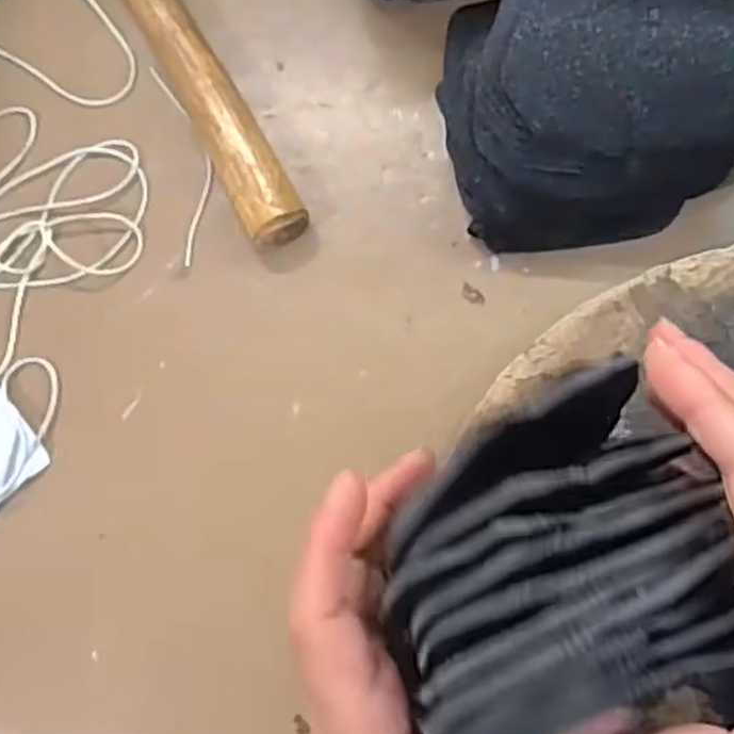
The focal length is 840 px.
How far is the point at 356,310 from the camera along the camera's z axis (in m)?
0.364

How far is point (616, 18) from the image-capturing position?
30.2 centimetres

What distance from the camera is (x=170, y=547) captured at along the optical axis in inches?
13.94

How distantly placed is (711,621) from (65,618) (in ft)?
0.805

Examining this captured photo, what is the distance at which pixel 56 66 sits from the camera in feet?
1.376

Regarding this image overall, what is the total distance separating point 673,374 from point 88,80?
31.8 cm

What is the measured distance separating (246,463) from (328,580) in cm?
12.1

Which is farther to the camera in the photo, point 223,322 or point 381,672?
point 223,322

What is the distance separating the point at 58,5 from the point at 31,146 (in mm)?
77

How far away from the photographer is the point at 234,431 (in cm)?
35.9

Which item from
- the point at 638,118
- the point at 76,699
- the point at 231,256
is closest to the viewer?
the point at 638,118

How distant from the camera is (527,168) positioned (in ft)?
1.051

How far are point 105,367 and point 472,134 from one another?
0.183 metres

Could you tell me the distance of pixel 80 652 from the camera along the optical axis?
347 millimetres

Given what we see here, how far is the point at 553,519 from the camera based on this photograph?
0.749ft

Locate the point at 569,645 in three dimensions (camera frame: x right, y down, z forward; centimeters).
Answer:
(5.1, 6.9, 21.0)

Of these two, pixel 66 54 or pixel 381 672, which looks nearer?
pixel 381 672

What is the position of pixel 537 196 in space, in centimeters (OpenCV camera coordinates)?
(7.0, -7.0, 33.0)

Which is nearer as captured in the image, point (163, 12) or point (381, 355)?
point (381, 355)

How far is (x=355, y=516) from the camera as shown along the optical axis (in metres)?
0.245

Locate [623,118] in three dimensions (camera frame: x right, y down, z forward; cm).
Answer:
(9.8, -9.5, 30.3)

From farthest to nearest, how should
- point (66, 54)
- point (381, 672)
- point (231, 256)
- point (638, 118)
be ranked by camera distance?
1. point (66, 54)
2. point (231, 256)
3. point (638, 118)
4. point (381, 672)

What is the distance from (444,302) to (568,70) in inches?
4.27
